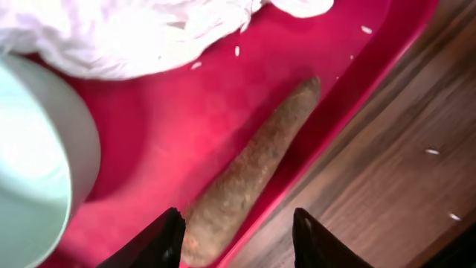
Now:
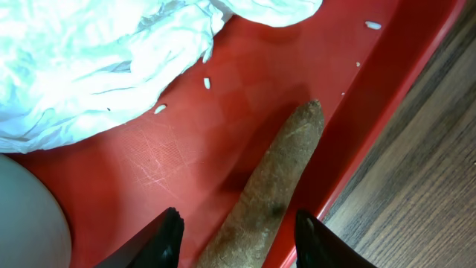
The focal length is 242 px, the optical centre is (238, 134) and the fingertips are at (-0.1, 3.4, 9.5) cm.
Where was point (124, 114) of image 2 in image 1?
[170, 62]
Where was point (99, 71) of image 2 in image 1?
[161, 24]
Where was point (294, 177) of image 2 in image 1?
[293, 130]
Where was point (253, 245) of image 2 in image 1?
[254, 178]
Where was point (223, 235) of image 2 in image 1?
[230, 169]
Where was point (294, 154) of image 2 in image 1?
[296, 112]
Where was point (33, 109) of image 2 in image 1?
[103, 43]
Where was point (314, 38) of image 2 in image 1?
[322, 32]
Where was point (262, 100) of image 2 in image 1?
[276, 72]
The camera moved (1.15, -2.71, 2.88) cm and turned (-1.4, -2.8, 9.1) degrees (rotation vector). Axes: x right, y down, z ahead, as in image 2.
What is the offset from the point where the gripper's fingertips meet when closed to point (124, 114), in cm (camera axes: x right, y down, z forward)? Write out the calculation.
Same point in image 1: (170, 62)
Lens distortion: small
With the camera's turn undone = (170, 62) rotated by (1.4, 2.8, -9.1) degrees = (171, 67)
Parallax in x = 171 − 124 = 47 px
Pixels from centre = 171 − 238 = -67 px
Depth = (focal length × move right − pixels from centre × move ahead) / parallax = (242 × 1.15 − (-67) × 2.88) / 47 = (278.3 − (-192.96)) / 47 = 471.26 / 47 = 10.0 cm
Right of the camera = (x − centre x) × depth / focal length = (124 − 238) × 10.0 / 242 = -4.7 cm
Down from the camera = (y − centre y) × depth / focal length = (114 − 134) × 10.0 / 242 = -0.8 cm
From the fingertips = (right, down, depth) − fingertips = (-4.7, -0.8, 10.0) − (-0.1, 3.4, 9.5) = (-4.6, -4.2, 0.5) cm
Would the fingertips close on that exact spot? no
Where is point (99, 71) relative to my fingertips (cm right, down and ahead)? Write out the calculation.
Same point in image 1: (161, 24)
Lens distortion: small
With the camera's turn undone = (161, 24) rotated by (1.4, 2.8, -9.1) degrees = (156, 31)
Parallax in x = 156 − 99 = 57 px
Pixels from centre = 156 − 238 = -82 px
Depth = (focal length × move right − pixels from centre × move ahead) / parallax = (242 × 1.15 − (-82) × 2.88) / 57 = (278.3 − (-236.16)) / 57 = 514.46 / 57 = 9.0 cm
Right of the camera = (x − centre x) × depth / focal length = (99 − 238) × 9.0 / 242 = -5.2 cm
Down from the camera = (y − centre y) × depth / focal length = (71 − 134) × 9.0 / 242 = -2.3 cm
From the fingertips = (right, down, depth) − fingertips = (-5.2, -2.3, 9.0) − (-0.1, 3.4, 9.5) = (-5.1, -5.7, -0.5) cm
Would the fingertips close on that exact spot? no
